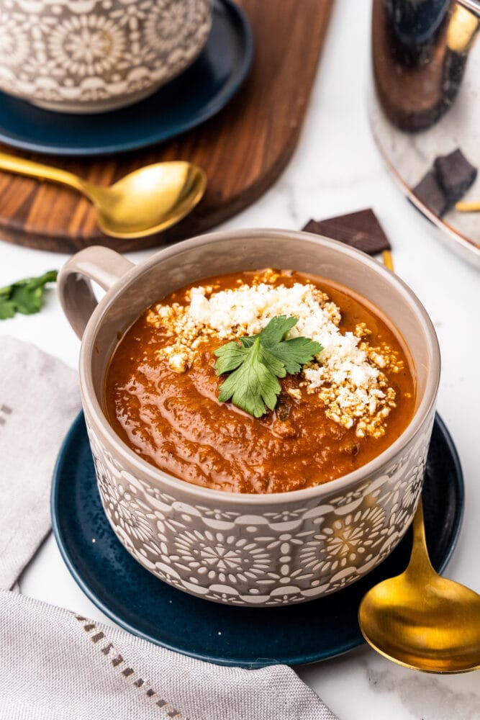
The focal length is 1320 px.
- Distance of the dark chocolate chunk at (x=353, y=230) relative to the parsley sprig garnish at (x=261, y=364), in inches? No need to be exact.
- 7 in
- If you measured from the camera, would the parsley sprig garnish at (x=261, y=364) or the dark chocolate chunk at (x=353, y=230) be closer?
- the parsley sprig garnish
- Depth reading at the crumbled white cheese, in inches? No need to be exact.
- 19 in
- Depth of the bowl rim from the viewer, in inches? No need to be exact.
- 16 in
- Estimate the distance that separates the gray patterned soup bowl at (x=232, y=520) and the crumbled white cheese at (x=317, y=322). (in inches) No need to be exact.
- 4 in
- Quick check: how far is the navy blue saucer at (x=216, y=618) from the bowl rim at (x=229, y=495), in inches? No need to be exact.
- 3 in
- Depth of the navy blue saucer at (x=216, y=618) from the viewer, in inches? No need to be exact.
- 19 in
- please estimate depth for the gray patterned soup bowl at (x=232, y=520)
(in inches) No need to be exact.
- 17 in
